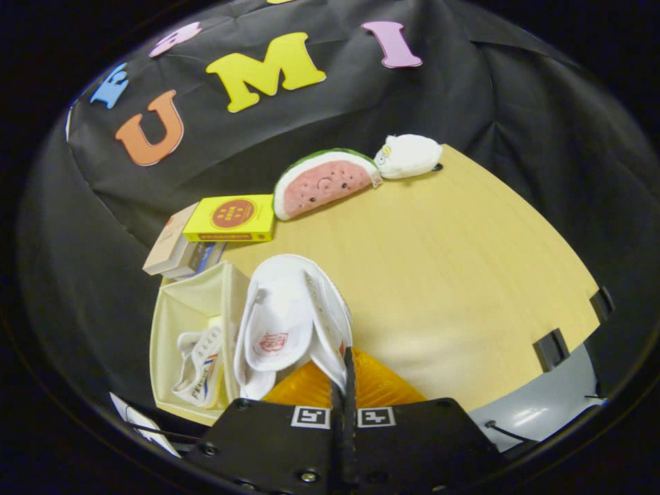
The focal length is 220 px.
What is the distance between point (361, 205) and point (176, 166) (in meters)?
0.73

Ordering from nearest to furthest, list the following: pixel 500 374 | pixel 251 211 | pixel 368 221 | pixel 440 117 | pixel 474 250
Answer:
pixel 500 374, pixel 474 250, pixel 368 221, pixel 251 211, pixel 440 117

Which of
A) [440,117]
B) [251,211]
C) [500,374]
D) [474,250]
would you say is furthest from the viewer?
[440,117]

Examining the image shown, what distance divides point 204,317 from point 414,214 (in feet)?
1.84

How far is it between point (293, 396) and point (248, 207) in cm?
60.6

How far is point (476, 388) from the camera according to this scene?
0.635 ft

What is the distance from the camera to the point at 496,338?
237 millimetres

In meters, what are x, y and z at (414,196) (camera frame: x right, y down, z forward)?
(0.216, -0.154, 0.533)

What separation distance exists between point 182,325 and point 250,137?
2.276ft

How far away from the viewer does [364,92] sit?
58.8 cm

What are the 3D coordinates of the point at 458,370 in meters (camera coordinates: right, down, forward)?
(0.180, 0.205, 0.231)

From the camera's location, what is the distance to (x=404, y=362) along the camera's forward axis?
274 mm

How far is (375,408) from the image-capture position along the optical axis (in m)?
0.06

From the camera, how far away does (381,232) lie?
482 mm

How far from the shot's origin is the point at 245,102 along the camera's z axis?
0.55 m

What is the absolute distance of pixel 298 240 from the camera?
0.55m

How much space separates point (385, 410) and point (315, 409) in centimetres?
2.6

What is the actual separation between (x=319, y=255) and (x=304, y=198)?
0.17 meters

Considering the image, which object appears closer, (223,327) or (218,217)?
(223,327)

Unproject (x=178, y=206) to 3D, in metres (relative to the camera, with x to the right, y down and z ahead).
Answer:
(-0.650, -0.199, 0.761)

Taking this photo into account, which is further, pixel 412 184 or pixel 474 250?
pixel 412 184

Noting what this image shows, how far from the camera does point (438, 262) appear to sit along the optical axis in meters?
0.38

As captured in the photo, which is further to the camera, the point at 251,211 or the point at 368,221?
the point at 251,211
